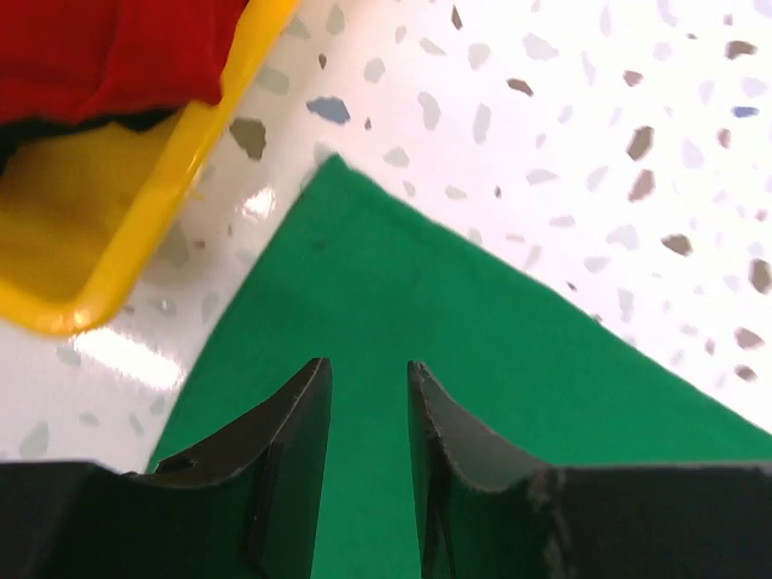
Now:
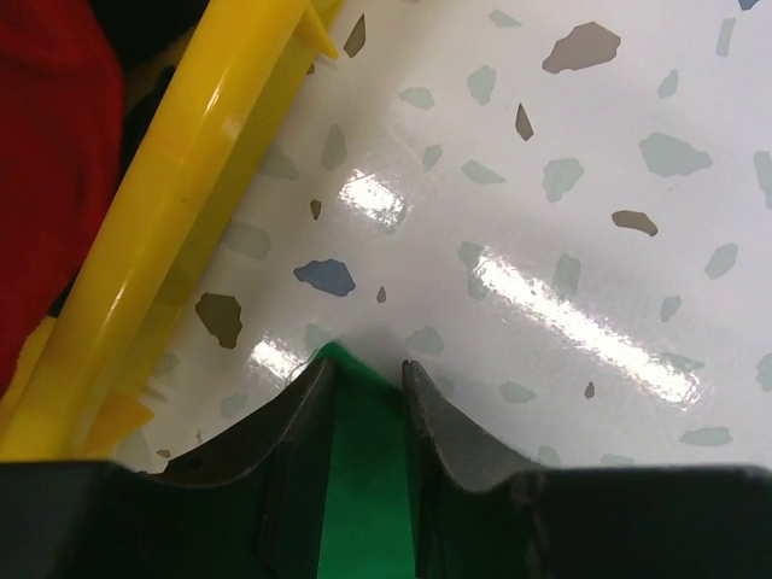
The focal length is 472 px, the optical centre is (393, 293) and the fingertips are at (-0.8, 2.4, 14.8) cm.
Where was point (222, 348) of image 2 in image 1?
[250, 159]
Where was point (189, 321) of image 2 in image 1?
[224, 138]
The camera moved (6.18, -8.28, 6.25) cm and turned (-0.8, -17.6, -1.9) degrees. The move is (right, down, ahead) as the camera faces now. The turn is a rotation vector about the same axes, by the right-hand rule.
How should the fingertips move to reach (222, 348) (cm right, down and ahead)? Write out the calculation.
In image 1: (250, 159)
Lens distortion: small
Without the rotation = (250, 159) rotated by (0.8, 17.6, 1.9) degrees = (403, 155)
Shift in y = 155 - 348 = -193 px
Pixels from centre = 155 - 293 = -138 px
Depth = (focal length · move down - pixels from centre · move ahead) / shift = (472 · (-8.28) - (-138) · 6.25) / (-193) = (-3908.16 - (-862.5)) / (-193) = -3045.66 / (-193) = 15.8 cm
Right of the camera = (x - centre x) · depth / focal length = (222 - 393) · 15.8 / 472 = -5.7 cm
Down from the camera = (y - centre y) · depth / focal length = (348 - 293) · 15.8 / 472 = 1.8 cm
Offset = (right, down, depth) - fingertips = (-5.7, 1.8, 15.8) - (-0.8, 2.4, 14.8) = (-4.9, -0.6, 1.0) cm
Between the fingers? maybe
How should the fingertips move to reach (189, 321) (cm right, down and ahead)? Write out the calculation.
In image 1: (224, 138)
Lens distortion: small
Without the rotation = (224, 138) rotated by (0.8, 17.6, 1.9) degrees = (380, 137)
Shift in x = 380 - 189 = 191 px
Pixels from centre = 380 - 393 = -13 px
Depth = (focal length · move right - pixels from centre · move ahead) / shift = (472 · 6.18 - (-13) · 6.25) / 191 = (2916.96 - (-81.25)) / 191 = 2998.21 / 191 = 15.7 cm
Right of the camera = (x - centre x) · depth / focal length = (189 - 393) · 15.7 / 472 = -6.8 cm
Down from the camera = (y - centre y) · depth / focal length = (321 - 293) · 15.7 / 472 = 0.9 cm
Offset = (right, down, depth) - fingertips = (-6.8, 0.9, 15.7) - (-0.8, 2.4, 14.8) = (-6.0, -1.5, 0.9) cm
Between the fingers? no
